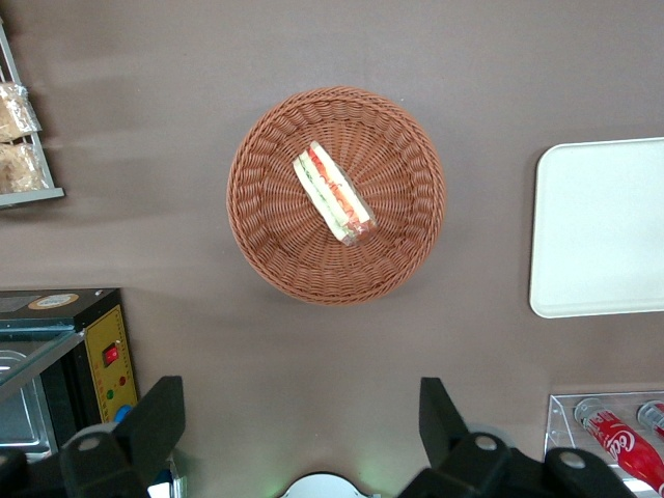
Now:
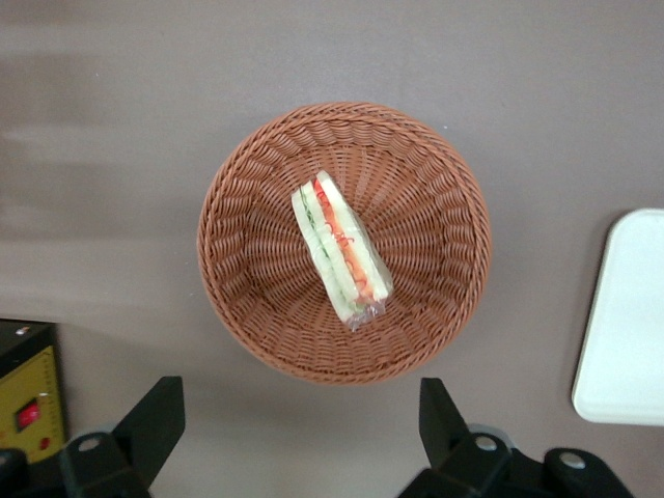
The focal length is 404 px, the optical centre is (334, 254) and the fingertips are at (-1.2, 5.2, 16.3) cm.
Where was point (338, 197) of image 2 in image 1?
[327, 157]
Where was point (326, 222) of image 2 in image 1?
[320, 176]
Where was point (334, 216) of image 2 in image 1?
[326, 170]
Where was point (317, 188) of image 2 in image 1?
[311, 154]
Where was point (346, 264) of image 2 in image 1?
[337, 201]
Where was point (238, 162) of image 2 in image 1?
[251, 140]
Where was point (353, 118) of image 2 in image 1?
[331, 99]
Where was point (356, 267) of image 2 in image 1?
[345, 202]
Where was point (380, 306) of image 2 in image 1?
[365, 225]
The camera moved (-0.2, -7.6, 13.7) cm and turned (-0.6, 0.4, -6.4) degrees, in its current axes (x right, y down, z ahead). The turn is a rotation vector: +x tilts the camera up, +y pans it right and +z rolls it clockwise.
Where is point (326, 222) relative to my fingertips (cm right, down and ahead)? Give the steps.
Same point in image 1: (320, 176)
Lens distortion: small
Without the rotation = (320, 176) rotated by (0.6, -0.4, 6.4) degrees = (326, 170)
Parallax in y = 170 − 222 = -52 px
Pixels from centre = 170 − 254 = -84 px
Depth = (focal length × move down − pixels from centre × move ahead) ÷ parallax = (404 × (-7.6) − (-84) × 13.7) ÷ (-52) = (-3070.4 − (-1150.8)) ÷ (-52) = -1919.6 ÷ (-52) = 36.9 cm
Right of the camera = (x − centre x) × depth ÷ focal length = (326 − 334) × 36.9 ÷ 404 = -0.7 cm
Down from the camera = (y − centre y) × depth ÷ focal length = (222 − 254) × 36.9 ÷ 404 = -2.9 cm
Offset = (right, down, depth) − fingertips = (-0.7, -2.9, 36.9) − (-1.2, 5.2, 16.3) = (0.5, -8.1, 20.6) cm
Would closing now pinch that exact spot? no
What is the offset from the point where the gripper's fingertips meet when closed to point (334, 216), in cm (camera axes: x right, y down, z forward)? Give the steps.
Same point in image 1: (326, 170)
Lens distortion: small
Without the rotation = (326, 170) rotated by (0.6, -0.4, 6.4) degrees = (333, 165)
Parallax in y = 165 − 216 = -51 px
Pixels from centre = 165 − 254 = -89 px
Depth = (focal length × move down − pixels from centre × move ahead) ÷ parallax = (404 × (-7.6) − (-89) × 13.7) ÷ (-51) = (-3070.4 − (-1219.3)) ÷ (-51) = -1851.1 ÷ (-51) = 36.3 cm
Right of the camera = (x − centre x) × depth ÷ focal length = (334 − 334) × 36.3 ÷ 404 = 0.0 cm
Down from the camera = (y − centre y) × depth ÷ focal length = (216 − 254) × 36.3 ÷ 404 = -3.4 cm
Offset = (right, down, depth) − fingertips = (0.0, -3.4, 36.3) − (-1.2, 5.2, 16.3) = (1.2, -8.6, 20.0) cm
Would closing now pinch that exact spot? no
